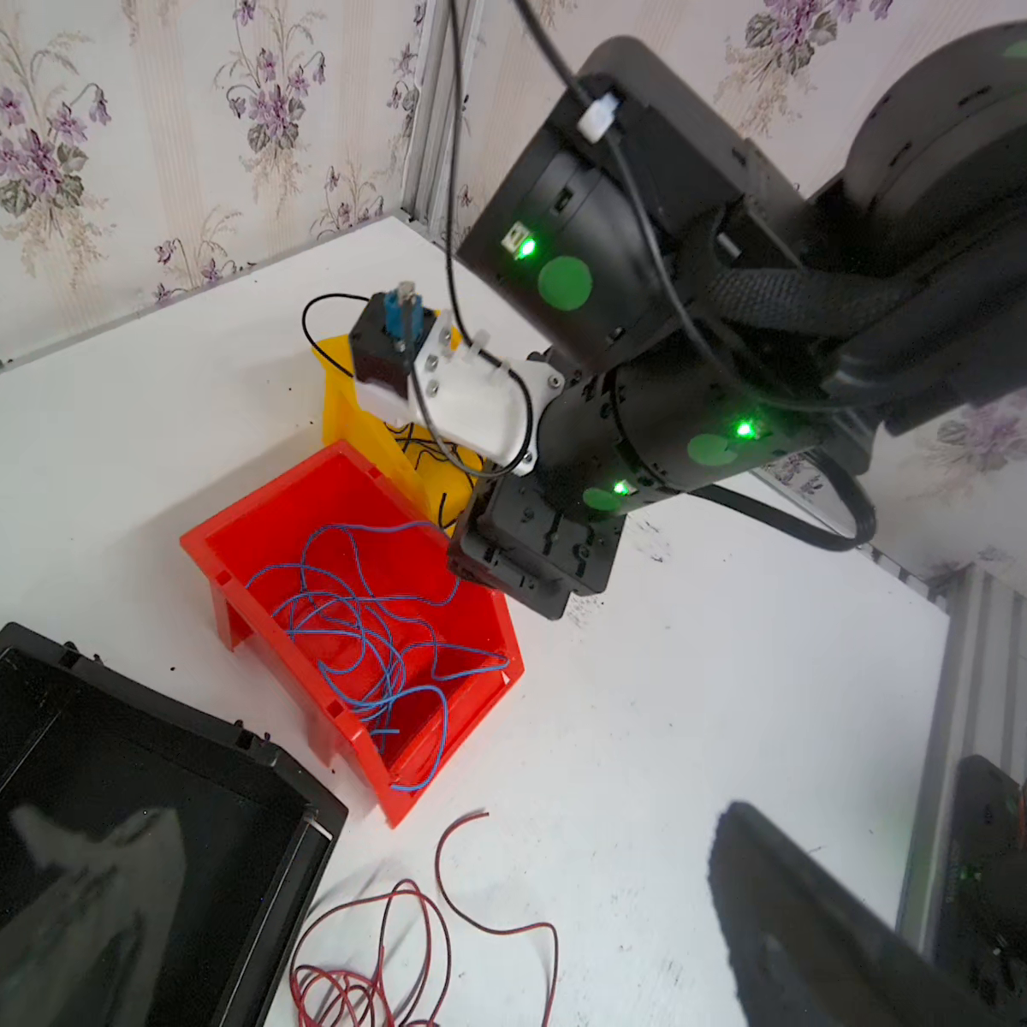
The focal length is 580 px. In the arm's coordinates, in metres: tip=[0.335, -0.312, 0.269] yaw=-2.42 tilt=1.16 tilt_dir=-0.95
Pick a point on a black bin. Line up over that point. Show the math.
Black bin: pixel (171, 710)
Going straight down, the gripper lands at: (333, 946)
Offset right in the picture ≈ -0.088 m
Offset up in the picture ≈ 0.077 m
Picture right, in the arm's axes = (cos(yaw), sin(yaw)) = (cos(-2.42), sin(-2.42)) = (-0.751, -0.661)
Picture up, in the arm's axes = (-sin(yaw), cos(yaw)) = (0.661, -0.751)
Move = offset right · picture right + offset up · picture up = -0.088 · (-0.751, -0.661) + 0.077 · (0.661, -0.751) = (0.117, 0.000) m
New position = tip + move = (0.335, -0.312) + (0.117, 0.000) = (0.452, -0.312) m
Distance to move = √(0.117² + 0.000²) = 0.117 m
Lined up to begin with (within 0.02 m)? 0.117 ≥ 0.02, so no
